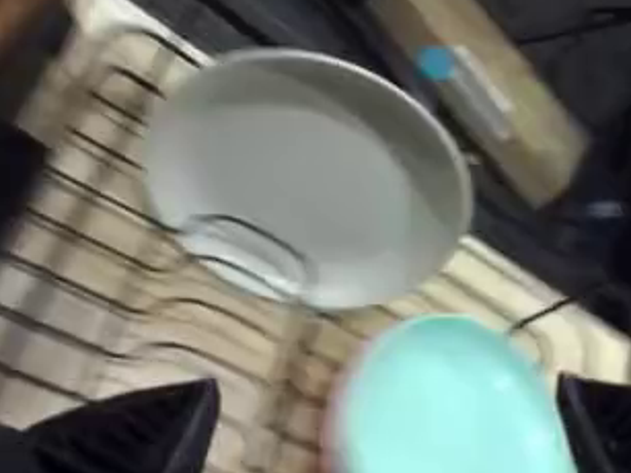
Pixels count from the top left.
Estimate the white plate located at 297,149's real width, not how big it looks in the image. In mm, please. 174 millimetres
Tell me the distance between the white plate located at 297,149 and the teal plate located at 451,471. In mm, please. 216 millimetres
